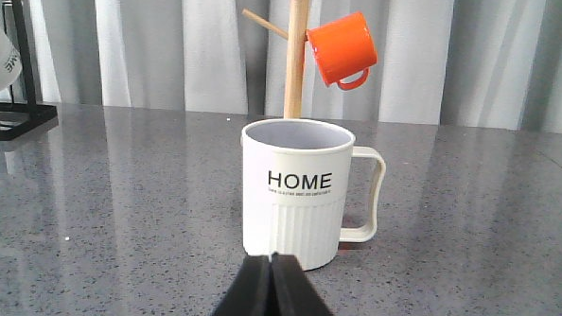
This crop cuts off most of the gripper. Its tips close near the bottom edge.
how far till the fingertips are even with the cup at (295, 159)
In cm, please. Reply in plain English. Around 19.2 centimeters to go.
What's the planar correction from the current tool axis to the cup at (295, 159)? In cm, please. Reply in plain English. Go 1.3 centimeters to the right and 2.6 centimeters down.
